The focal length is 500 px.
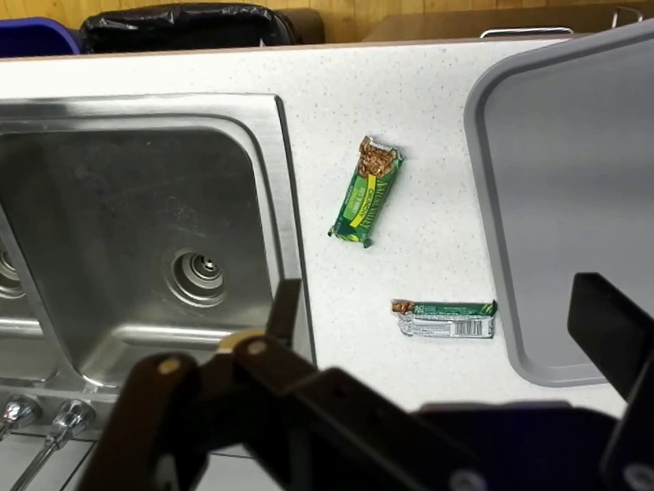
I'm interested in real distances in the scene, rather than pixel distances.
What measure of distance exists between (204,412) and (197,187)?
2.205 feet

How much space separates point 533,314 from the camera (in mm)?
596

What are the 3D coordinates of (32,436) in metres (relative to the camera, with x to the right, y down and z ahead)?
(-0.516, 0.334, 0.894)

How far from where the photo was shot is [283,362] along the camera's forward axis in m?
0.107

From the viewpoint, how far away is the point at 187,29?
2.812ft

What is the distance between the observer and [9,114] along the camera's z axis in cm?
60.5

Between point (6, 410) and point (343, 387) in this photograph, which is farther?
point (6, 410)

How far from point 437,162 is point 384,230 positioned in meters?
0.102

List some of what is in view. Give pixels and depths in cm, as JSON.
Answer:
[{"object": "green-and-silver wrapped bar", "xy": [448, 320], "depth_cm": 62.3}, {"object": "oblong green wrapped bar", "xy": [367, 198], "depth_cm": 54.3}]

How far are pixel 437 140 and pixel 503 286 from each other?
7.41 inches

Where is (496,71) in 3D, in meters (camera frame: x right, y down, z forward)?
(0.159, -0.163, 0.457)

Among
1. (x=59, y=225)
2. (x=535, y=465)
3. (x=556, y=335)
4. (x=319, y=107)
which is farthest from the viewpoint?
(x=59, y=225)

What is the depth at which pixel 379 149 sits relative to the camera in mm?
518

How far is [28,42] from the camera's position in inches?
36.74

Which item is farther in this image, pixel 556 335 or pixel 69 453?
pixel 69 453

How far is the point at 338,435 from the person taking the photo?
0.083 meters

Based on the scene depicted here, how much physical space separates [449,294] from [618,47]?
313 millimetres

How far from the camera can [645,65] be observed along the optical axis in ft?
1.461
